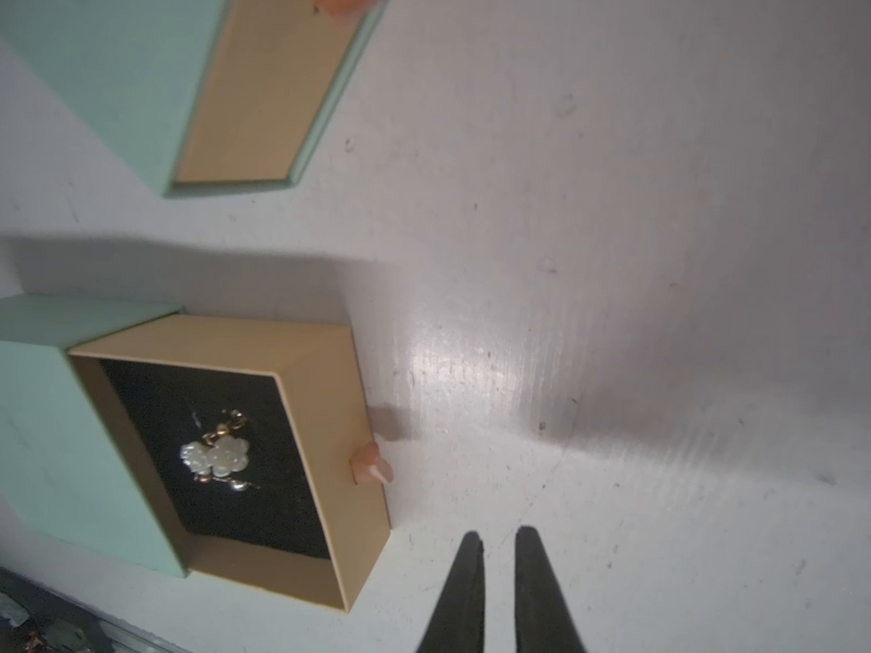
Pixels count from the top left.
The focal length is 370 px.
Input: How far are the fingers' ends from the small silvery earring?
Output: 4.0 inches
